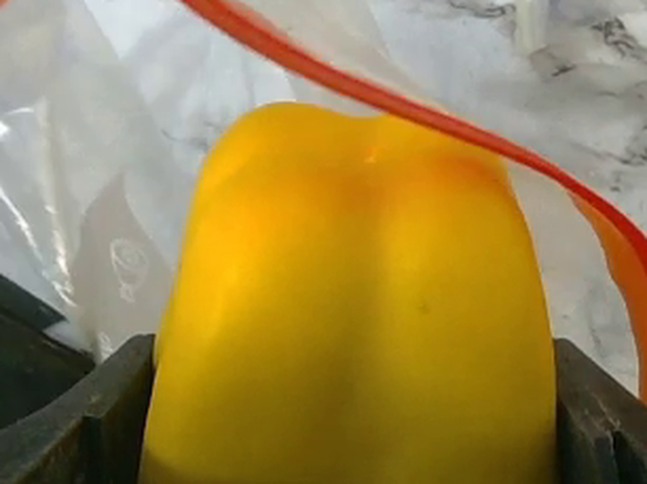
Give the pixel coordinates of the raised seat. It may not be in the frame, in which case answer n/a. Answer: n/a
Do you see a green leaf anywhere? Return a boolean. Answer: False
